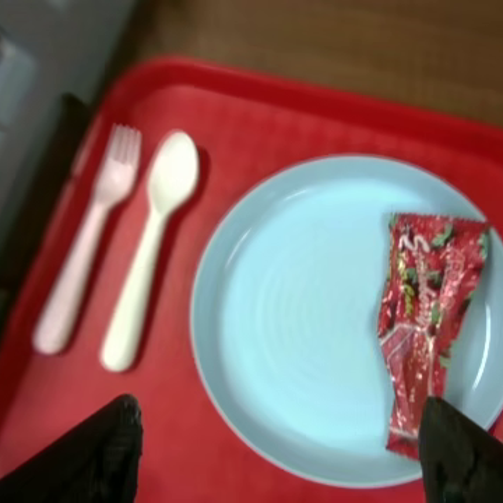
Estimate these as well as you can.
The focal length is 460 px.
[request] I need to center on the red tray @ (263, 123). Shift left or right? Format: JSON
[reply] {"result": "left"}
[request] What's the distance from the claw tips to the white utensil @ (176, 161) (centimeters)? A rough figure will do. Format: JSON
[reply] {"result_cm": 24}
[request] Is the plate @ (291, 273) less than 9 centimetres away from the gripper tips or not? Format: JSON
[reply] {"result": false}
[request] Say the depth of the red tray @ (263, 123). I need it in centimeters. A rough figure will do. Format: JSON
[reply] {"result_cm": 31}
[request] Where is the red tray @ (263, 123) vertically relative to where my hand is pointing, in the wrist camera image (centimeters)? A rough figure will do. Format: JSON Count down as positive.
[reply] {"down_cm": -2}
